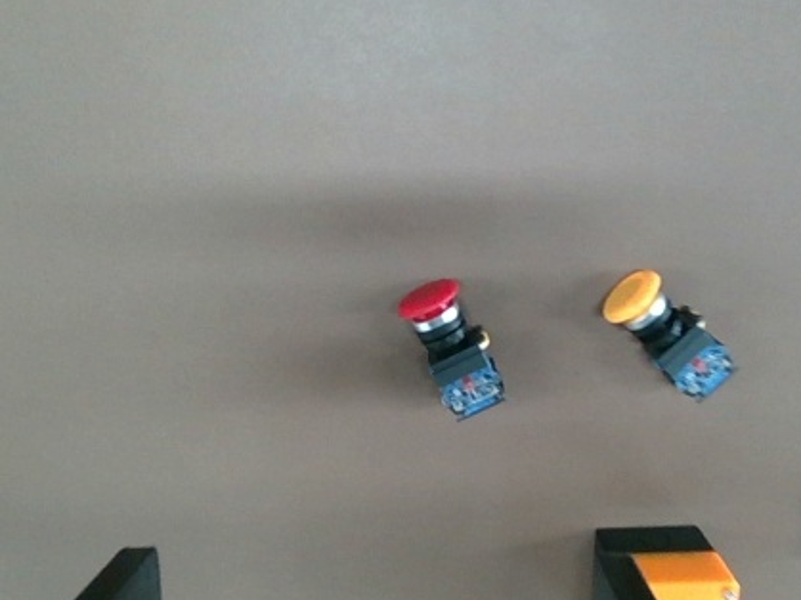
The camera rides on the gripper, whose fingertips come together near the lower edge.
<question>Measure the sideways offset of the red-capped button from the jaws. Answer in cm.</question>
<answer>right: 1.2 cm</answer>
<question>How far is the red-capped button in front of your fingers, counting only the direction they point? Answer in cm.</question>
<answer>26.8 cm</answer>
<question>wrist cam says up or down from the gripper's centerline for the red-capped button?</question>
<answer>up</answer>
